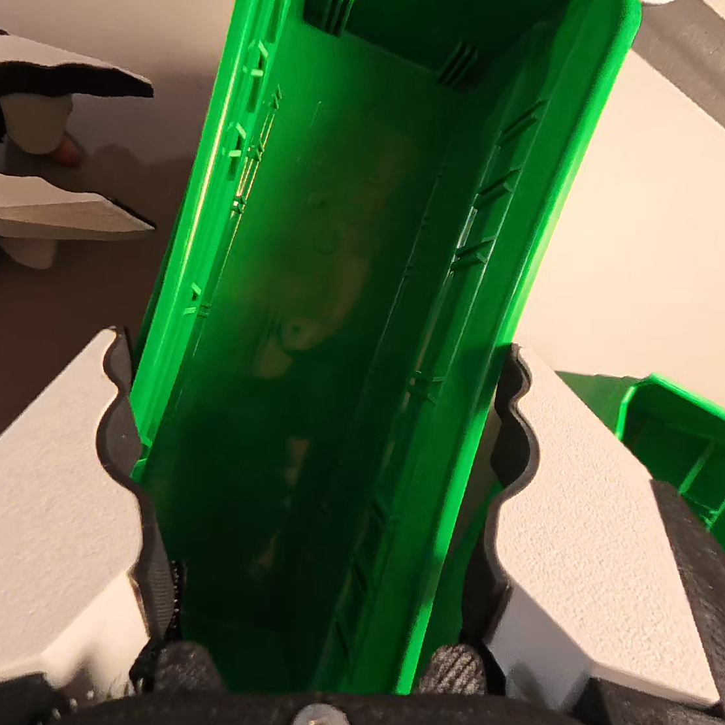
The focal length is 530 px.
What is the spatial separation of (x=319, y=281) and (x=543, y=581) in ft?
0.534

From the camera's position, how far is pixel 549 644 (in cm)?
6.5

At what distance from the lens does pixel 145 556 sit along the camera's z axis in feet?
0.225

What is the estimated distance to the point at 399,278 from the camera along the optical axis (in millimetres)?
223

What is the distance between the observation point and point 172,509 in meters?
0.211

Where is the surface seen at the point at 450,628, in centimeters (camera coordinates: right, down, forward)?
(5.0, 15.6, 30.9)

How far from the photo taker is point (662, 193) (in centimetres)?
36.3

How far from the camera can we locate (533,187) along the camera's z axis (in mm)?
153

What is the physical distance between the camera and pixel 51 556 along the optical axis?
2.65 inches

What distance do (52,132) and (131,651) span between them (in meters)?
0.302

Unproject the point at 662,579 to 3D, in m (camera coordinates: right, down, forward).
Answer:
(0.040, 0.029, 0.074)

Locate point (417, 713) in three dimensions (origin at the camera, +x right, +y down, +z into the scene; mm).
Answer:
(5, 35, 52)

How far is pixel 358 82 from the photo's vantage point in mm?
216

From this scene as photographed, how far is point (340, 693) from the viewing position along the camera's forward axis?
0.166 meters
